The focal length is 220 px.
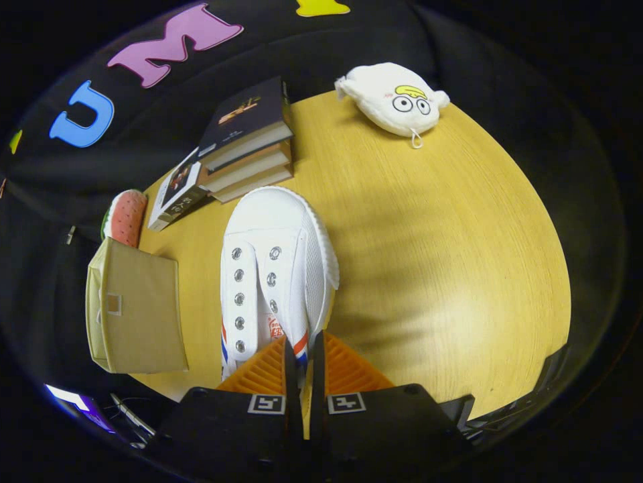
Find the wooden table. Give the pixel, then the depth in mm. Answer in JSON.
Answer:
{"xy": [442, 267], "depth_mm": 235}

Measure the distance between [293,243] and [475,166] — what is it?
31.6 cm

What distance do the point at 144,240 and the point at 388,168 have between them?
2.259ft

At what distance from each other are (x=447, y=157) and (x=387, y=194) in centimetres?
13.3

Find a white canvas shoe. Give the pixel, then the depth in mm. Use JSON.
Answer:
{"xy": [274, 267], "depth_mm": 135}

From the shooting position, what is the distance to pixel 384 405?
53mm

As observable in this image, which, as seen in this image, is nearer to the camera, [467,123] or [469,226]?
[469,226]

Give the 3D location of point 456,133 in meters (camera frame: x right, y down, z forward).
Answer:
(0.244, -0.222, 0.290)

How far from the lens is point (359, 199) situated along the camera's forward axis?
310 millimetres

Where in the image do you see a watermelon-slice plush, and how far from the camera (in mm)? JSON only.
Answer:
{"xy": [124, 216], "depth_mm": 487}

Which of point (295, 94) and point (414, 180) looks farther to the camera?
point (295, 94)

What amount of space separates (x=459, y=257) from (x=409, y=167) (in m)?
0.169

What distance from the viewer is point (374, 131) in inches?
13.85

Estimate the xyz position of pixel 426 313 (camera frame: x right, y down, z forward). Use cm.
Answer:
(12.3, 9.4, 22.2)

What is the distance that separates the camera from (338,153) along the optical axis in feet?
1.179

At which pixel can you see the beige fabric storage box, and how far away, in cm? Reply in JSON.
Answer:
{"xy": [137, 308], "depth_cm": 26.2}

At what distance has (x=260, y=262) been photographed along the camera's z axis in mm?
141

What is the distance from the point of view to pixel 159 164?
644 millimetres

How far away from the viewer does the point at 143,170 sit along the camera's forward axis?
63.0 cm

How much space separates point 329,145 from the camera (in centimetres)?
37.5

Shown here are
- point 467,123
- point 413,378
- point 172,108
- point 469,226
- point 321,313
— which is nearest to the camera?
point 321,313
